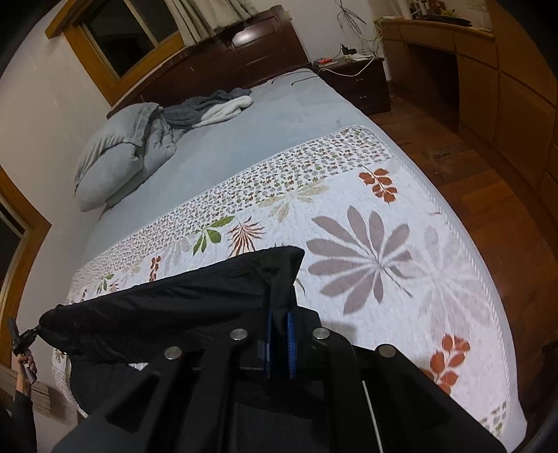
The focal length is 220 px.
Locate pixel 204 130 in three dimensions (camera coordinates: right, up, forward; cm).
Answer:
(-41.6, 59.8, 104.4)

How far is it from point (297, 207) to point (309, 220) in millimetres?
47

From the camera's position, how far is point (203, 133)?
3.316 feet

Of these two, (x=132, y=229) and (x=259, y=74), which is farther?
(x=259, y=74)

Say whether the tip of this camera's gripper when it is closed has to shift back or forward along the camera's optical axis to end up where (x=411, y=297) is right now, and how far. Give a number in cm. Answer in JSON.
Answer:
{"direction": "forward", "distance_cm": 10.2}

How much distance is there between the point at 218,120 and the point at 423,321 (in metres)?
1.206

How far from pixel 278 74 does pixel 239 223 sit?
144.5cm

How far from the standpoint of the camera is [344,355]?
6.5cm

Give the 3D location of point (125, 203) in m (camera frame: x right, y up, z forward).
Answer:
(-0.906, 0.197, 1.015)

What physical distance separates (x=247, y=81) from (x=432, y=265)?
5.534ft

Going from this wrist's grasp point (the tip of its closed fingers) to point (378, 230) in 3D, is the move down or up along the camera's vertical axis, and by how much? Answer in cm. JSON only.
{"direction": "up", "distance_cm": 4.6}

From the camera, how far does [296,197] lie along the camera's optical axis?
1.405 feet

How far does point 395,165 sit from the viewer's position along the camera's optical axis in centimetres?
36.8

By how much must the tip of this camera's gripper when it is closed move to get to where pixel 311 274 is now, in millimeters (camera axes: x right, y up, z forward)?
(47, -19, 185)

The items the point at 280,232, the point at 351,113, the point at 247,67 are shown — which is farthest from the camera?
the point at 247,67

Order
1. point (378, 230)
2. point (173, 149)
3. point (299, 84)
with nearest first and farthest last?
point (378, 230) → point (299, 84) → point (173, 149)

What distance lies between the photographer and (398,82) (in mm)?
1264

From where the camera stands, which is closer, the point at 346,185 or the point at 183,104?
the point at 346,185

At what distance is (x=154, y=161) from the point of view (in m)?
1.011

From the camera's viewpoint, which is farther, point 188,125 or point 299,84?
point 188,125

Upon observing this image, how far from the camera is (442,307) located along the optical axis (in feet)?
0.667

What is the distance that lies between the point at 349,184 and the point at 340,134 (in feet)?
0.675

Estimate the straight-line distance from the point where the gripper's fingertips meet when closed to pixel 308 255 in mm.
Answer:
212

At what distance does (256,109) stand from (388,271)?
959 mm

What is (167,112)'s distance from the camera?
112.6 cm

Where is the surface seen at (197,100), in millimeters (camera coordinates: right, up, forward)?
(-558, 936, 1178)

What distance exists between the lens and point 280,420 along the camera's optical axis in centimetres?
12.2
